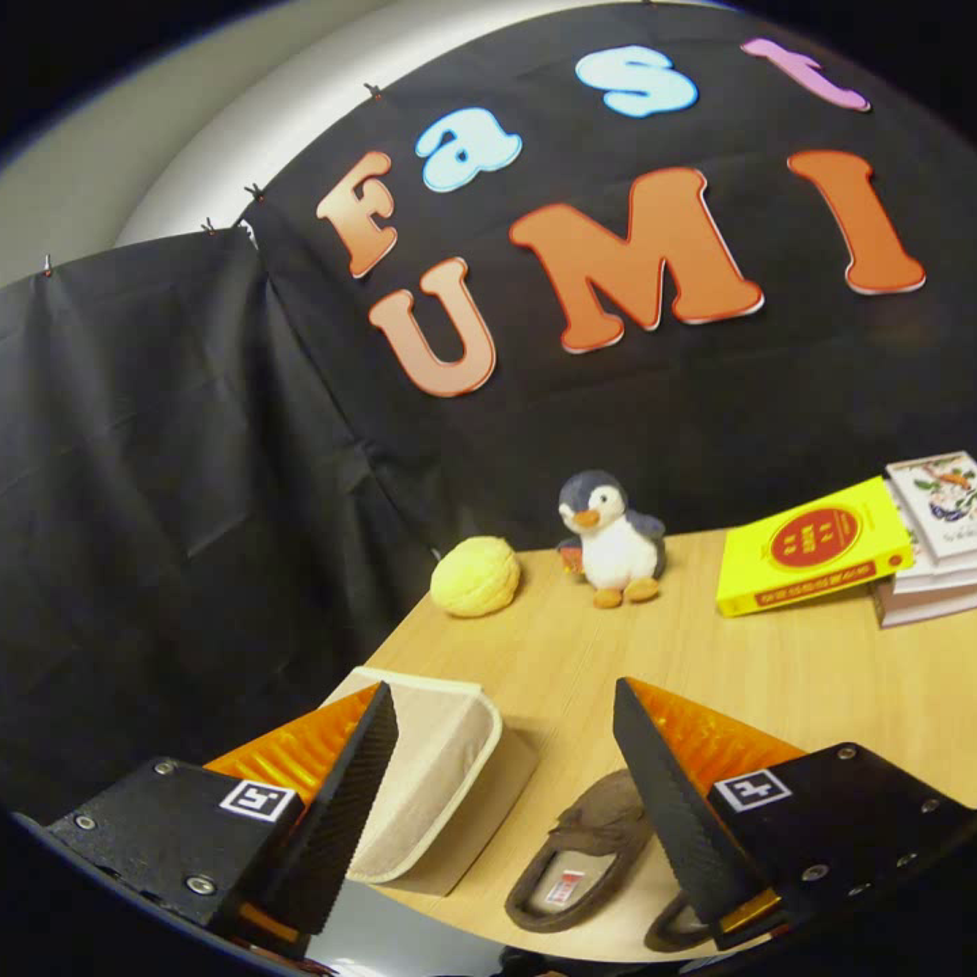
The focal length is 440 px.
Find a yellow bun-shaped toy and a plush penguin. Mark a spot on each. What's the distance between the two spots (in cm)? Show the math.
Yellow bun-shaped toy: pixel (475, 578), depth ~ 76.9 cm
Plush penguin: pixel (620, 538), depth ~ 67.5 cm
Difference in the image plane ~ 24.7 cm
Depth difference = 76.9 - 67.5 = 9.4 cm
Total distance = sqrt(difference in the image plane**2 + depth difference**2) = sqrt(24.7**2 + 9.4**2) = 26.4 cm
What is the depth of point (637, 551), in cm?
66.8
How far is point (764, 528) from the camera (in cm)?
59.9
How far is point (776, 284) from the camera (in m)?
0.52
